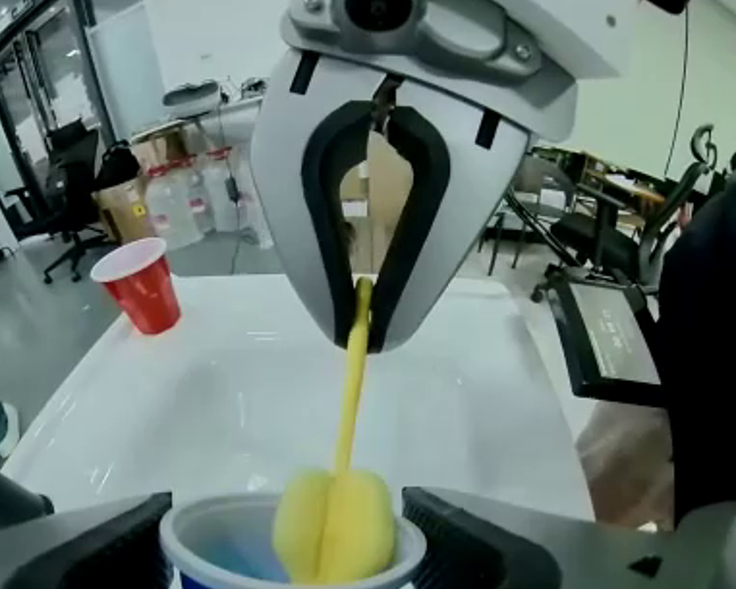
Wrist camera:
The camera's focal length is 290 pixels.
whether the yellow sponge-headed brush at pixel <337, 524> is farther from the viewer than the spot at <24, 398>
(Y/N) Answer: N
whether the spot at <286, 157> is farther from the viewer than the spot at <107, 439>
(Y/N) Answer: N
whether the spot at <252, 427> is farther from the viewer than the spot at <60, 205>
(Y/N) Answer: N
Where along the depth axis is the spot at <116, 194>, counting from the camera in m? Answer: 1.473 metres
Say the depth of the spot at <64, 147>. (Unit: m) Answer: 1.431 metres
need distance the yellow sponge-headed brush at pixel <337, 524> to the spot at <252, 427>
(Unit: m) Answer: 0.143 metres
Next, the distance between the spot at <286, 157> and the spot at <107, 439>. (Unit: m) Answer: 0.229 metres
